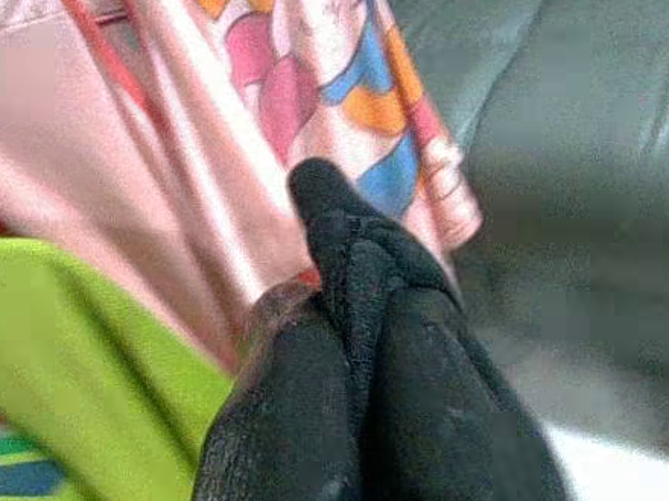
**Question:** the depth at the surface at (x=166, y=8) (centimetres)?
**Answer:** 40.1 cm.

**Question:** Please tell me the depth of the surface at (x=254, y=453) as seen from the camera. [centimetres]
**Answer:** 5.9 cm.

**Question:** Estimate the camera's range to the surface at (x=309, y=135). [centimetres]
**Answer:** 48.4 cm.

